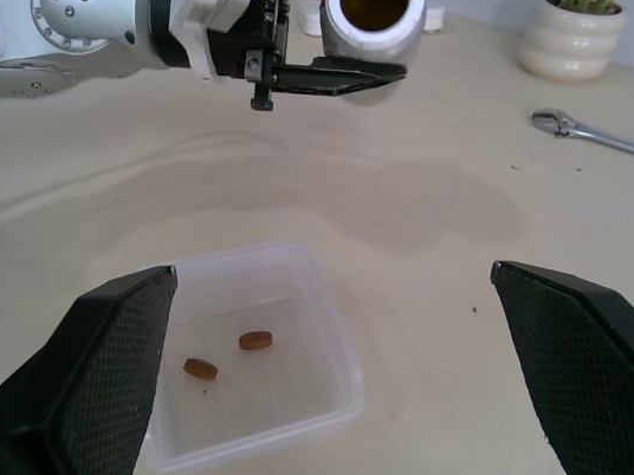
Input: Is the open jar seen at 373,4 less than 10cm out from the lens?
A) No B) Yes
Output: A
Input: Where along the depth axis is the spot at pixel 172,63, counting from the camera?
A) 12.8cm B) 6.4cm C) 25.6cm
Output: C
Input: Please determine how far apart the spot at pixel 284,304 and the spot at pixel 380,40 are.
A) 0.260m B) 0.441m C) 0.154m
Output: C
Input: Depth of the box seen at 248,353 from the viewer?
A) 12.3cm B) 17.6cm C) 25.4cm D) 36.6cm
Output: C
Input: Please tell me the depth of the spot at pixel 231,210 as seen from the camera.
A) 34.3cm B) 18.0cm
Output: A
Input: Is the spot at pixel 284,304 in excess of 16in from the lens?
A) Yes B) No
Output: B
